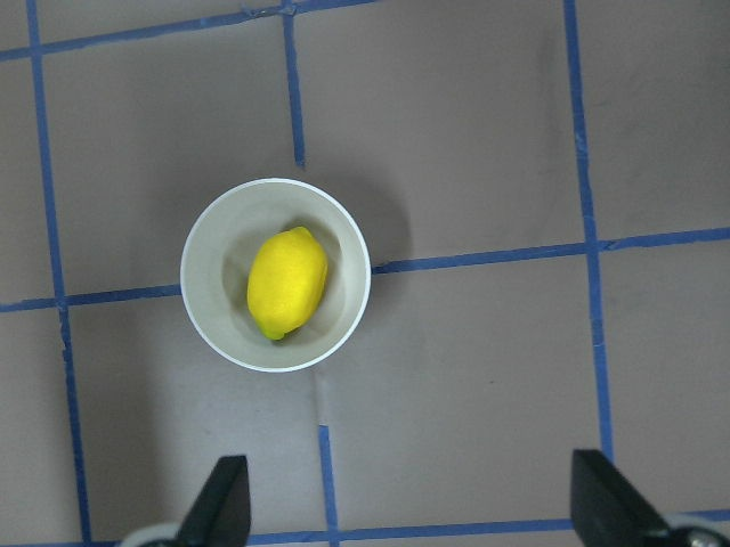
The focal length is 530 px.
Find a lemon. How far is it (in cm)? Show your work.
Pixel: (288, 276)
Edges: (248, 306), (325, 256)
Size in the image = sqrt((325 - 248)^2 + (306 - 256)^2) = 92 px
Actual size: about 7.5 cm
Distance = focal length * actual size / size in the image = 530 * 7.5 / 92 = 43.2 cm
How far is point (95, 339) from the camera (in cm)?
50.3
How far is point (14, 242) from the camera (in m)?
0.508
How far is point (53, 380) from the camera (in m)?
0.508
